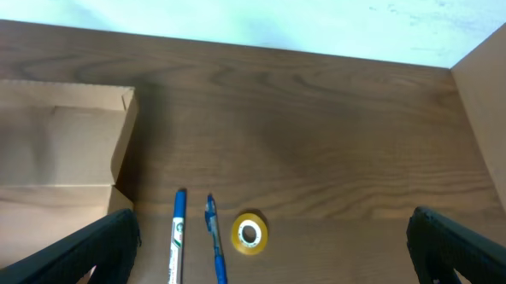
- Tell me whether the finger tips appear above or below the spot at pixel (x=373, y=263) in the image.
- In the image, the finger tips are above the spot at pixel (x=373, y=263).
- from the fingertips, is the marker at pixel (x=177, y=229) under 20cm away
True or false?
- False
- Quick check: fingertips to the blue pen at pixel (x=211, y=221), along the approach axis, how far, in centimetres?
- About 24.9cm.
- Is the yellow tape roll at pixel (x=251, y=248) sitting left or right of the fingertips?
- I'd say left.
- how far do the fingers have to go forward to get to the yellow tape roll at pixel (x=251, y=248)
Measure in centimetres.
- Roughly 22.0cm.
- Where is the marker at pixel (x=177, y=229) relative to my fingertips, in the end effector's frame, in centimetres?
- The hand-frame displacement from the fingertips to the marker at pixel (x=177, y=229) is 13.5cm to the left, 22.3cm down and 22.5cm forward.
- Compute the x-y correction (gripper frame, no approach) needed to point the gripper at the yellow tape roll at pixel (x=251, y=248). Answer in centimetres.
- Shift 3.0cm to the left and 25.2cm down.
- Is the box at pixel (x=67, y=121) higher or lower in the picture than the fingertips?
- In the picture, the box at pixel (x=67, y=121) appears higher than the fingertips.
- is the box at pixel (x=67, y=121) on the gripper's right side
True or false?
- False
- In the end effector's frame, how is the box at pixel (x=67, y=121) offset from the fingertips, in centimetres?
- The TCP reaches the box at pixel (x=67, y=121) after a tool-frame translation of 28.3cm to the left, 7.6cm down and 27.5cm forward.
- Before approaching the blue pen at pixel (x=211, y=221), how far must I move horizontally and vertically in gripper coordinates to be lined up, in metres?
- It's 0.091m to the left and 0.228m down in the gripper's frame.
